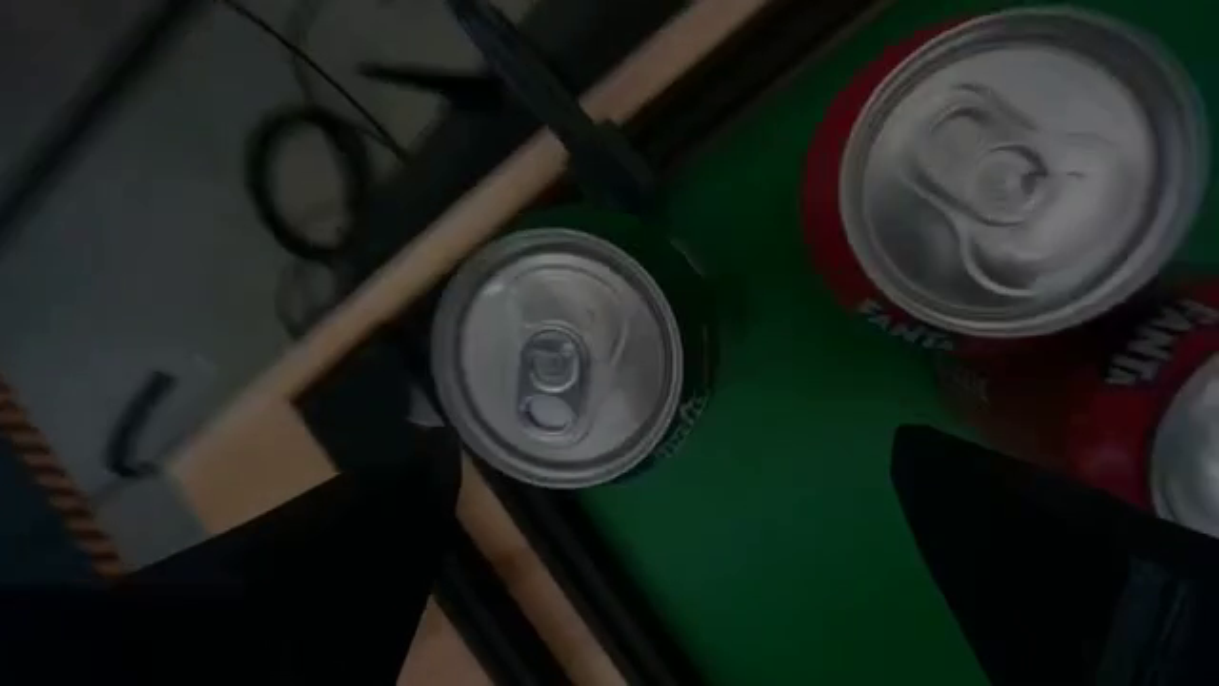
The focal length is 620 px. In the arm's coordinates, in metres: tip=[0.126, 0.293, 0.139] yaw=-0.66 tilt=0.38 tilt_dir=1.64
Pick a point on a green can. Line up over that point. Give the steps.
Green can: pixel (555, 357)
Spot straight below the gripper: (682, 439)
Offset right in the image ≈ -0.026 m
Offset up in the image ≈ 0.017 m
Image right, in the arm's axes = (cos(yaw), sin(yaw)) = (cos(-0.66), sin(-0.66)) = (0.790, -0.613)
Image up, in the arm's axes = (-sin(yaw), cos(yaw)) = (0.613, 0.790)
Move = offset right * image right + offset up * image up = -0.026 * (0.790, -0.613) + 0.017 * (0.613, 0.790) = (-0.010, 0.029) m
Target = tip + move = (0.126, 0.293) + (-0.010, 0.029) = (0.116, 0.322) m
Distance to move = sqrt((-0.010)^2 + 0.029^2) = 0.031 m
Lined up before moving (within 0.02 m)? 0.031 >= 0.02, so no
